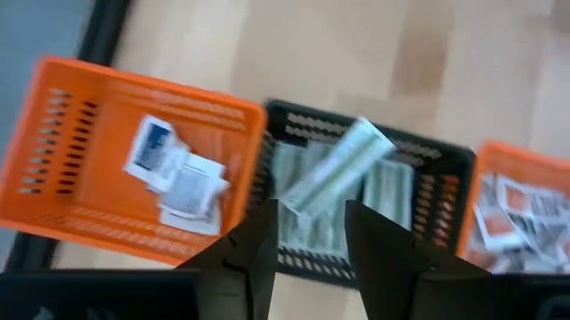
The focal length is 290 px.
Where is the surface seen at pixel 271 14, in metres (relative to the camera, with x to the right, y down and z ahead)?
(-0.015, -0.132, 0.254)

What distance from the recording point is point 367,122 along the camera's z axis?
193mm

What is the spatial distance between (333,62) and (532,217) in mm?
210

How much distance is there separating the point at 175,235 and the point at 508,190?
0.28 m

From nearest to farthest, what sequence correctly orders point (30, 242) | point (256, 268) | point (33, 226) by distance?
1. point (256, 268)
2. point (33, 226)
3. point (30, 242)

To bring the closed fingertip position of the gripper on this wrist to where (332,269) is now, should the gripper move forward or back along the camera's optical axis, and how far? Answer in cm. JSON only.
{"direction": "forward", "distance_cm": 9.2}

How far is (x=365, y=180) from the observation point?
234mm

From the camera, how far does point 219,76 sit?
24.6 centimetres

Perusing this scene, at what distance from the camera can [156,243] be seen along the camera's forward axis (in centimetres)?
20.1

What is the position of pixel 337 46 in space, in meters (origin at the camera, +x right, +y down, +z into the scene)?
(0.045, -0.104, 0.255)

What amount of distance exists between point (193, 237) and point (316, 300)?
0.366ft

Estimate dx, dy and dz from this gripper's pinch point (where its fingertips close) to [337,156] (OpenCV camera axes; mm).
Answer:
(25, -24, 93)

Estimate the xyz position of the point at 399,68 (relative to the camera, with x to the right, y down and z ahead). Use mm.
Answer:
(100, -85, 257)

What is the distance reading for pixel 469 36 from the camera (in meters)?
0.26

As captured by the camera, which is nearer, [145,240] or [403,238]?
[403,238]

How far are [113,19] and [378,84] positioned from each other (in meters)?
0.23

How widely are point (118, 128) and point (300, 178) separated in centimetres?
15.4

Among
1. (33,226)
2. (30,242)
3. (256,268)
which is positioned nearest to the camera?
(256,268)

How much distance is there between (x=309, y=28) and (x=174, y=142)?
15.3cm

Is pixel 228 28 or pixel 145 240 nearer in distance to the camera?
pixel 145 240

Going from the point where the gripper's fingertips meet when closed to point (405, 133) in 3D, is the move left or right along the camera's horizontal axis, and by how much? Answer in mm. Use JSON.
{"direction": "right", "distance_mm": 72}

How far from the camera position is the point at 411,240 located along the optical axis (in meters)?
0.07

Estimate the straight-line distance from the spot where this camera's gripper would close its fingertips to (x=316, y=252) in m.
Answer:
0.12

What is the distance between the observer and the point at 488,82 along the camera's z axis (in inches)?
10.29

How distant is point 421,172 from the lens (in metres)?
0.24

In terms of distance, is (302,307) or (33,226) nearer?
(33,226)

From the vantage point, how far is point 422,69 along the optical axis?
0.26 meters
